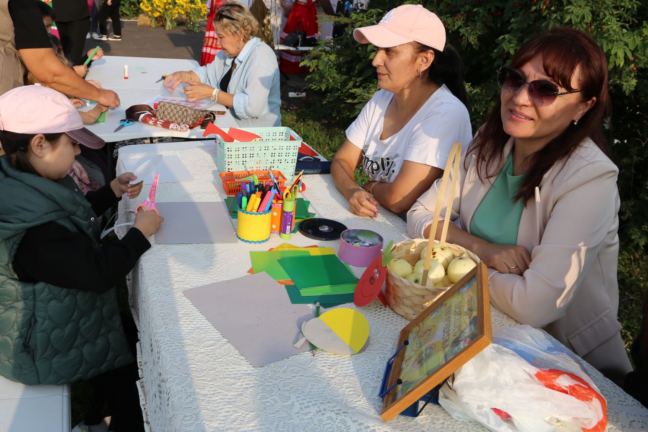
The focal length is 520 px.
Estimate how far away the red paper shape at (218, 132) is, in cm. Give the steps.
Opposite edges: (205, 128), (234, 140)
Physical span ≈ 16.8 cm
Span in the image = √((234 − 205)² + (140 − 128)²) = 31 px
Depth = focal length × physical span ÷ span in the image = 520 × 16.8 ÷ 31 = 281.8 cm
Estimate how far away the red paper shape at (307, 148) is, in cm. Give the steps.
Opposite edges: (300, 144), (319, 156)
Physical span ≈ 12.6 cm
Span in the image = √((319 − 300)² + (156 − 144)²) = 22 px
Depth = focal length × physical span ÷ span in the image = 520 × 12.6 ÷ 22 = 297.8 cm
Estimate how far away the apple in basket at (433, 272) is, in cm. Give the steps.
Opposite edges: (413, 267), (442, 286)
Physical span ≈ 9.4 cm
Span in the image = √((442 − 413)² + (286 − 267)²) = 35 px
Depth = focal length × physical span ÷ span in the image = 520 × 9.4 ÷ 35 = 139.7 cm
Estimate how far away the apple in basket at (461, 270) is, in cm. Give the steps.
Opposite edges: (449, 279), (473, 259)
Physical span ≈ 8.6 cm
Span in the image = √((473 − 449)² + (279 − 259)²) = 31 px
Depth = focal length × physical span ÷ span in the image = 520 × 8.6 ÷ 31 = 144.3 cm
